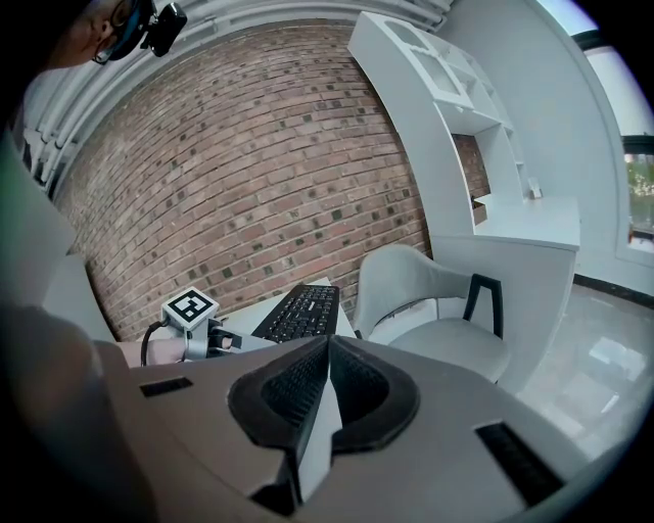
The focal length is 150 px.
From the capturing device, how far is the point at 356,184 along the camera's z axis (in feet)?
2.131

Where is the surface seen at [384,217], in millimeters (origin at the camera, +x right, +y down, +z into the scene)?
(266, -207, 699)

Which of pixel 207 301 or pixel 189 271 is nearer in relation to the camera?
pixel 207 301

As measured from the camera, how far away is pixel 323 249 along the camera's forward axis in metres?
0.673

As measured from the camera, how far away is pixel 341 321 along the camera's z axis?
12.93 inches

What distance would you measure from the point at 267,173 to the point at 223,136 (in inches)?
11.69

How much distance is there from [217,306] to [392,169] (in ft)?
2.795

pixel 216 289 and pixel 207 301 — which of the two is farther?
pixel 216 289

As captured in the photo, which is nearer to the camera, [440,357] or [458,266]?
[440,357]

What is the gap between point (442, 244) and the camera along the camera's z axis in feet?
2.040

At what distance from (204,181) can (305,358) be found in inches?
31.53

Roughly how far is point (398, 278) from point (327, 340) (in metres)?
0.600

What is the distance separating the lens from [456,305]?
23.51 inches

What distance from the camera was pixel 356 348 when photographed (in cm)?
8.5

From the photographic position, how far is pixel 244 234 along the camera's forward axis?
0.602 m

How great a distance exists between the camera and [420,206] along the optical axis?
72.6cm

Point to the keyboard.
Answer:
(302, 308)

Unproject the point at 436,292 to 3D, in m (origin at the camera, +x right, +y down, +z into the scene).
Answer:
(0.462, 0.139, 0.577)
